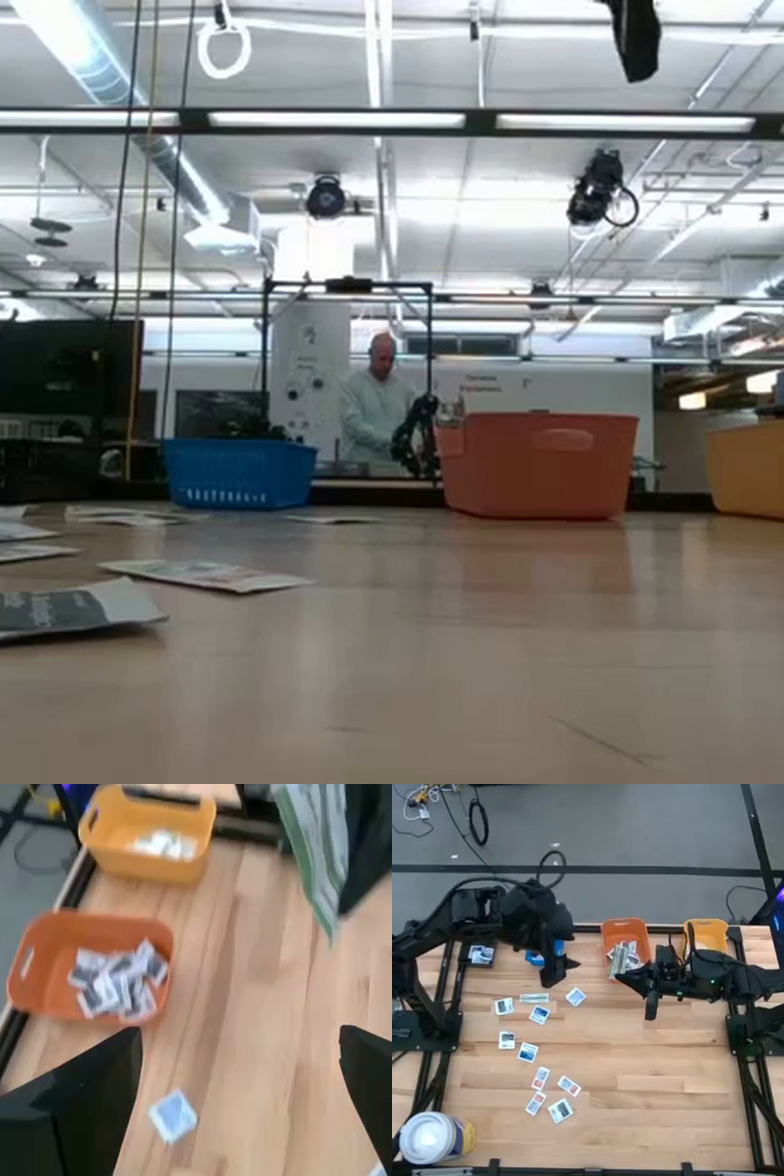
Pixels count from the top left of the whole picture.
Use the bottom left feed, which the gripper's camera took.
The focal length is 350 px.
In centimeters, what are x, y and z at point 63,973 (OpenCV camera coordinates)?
(-19.8, -0.9, 53.6)

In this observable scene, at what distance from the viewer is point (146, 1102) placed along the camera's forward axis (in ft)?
1.512

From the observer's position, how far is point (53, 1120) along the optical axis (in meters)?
0.059

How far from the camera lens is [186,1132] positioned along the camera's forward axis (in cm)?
44.4

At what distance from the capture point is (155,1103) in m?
0.460

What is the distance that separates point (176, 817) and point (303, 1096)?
50.2cm

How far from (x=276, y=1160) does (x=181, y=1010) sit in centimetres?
23.0

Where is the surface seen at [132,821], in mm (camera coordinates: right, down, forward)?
(-116, -289, 649)

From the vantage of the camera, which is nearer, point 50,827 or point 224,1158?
point 224,1158

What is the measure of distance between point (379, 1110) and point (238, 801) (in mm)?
689

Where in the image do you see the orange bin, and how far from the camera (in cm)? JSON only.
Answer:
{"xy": [91, 969], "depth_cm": 53.0}

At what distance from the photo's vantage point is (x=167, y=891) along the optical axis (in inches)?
23.58

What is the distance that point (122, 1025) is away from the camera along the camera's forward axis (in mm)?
501

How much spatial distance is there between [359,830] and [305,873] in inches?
2.39

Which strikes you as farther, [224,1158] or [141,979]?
[141,979]

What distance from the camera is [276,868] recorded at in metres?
0.614

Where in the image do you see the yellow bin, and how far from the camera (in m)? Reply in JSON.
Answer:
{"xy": [149, 833], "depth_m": 0.647}

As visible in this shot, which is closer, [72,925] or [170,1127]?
[170,1127]

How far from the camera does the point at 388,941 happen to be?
548mm
